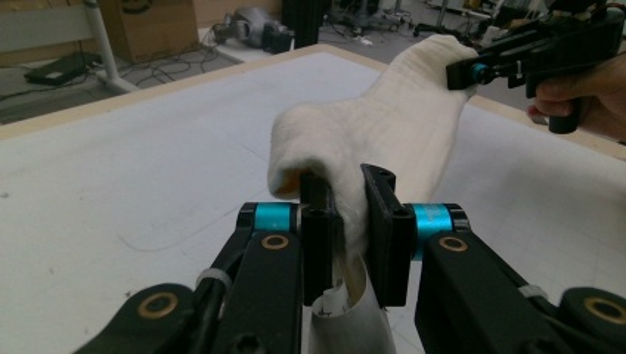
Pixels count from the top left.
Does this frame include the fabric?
yes
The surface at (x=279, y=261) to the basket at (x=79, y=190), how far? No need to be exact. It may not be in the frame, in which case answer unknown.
unknown
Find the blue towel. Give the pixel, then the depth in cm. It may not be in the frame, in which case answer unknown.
unknown
